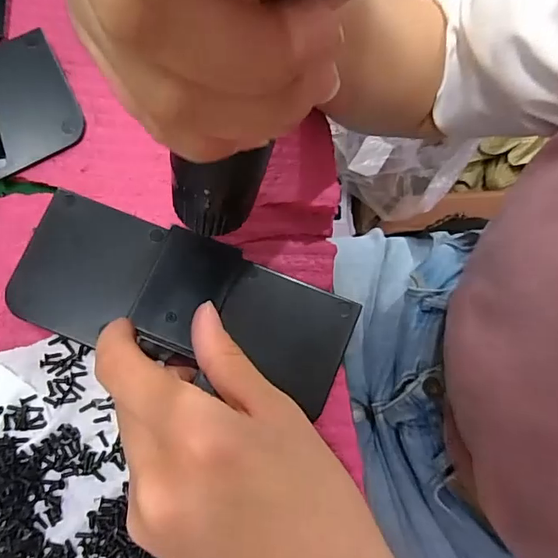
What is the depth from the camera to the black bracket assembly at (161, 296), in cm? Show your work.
Edge pixels: (24, 249), (343, 355)
True size across the view ≈ 15.9 cm
Size in the image = √((343 − 24)² + (355 − 249)²) = 336 px
Focal length ≈ 470 px
Depth = focal length × true size ÷ size in the image = 470 × 15.9 ÷ 336 = 22.2 cm
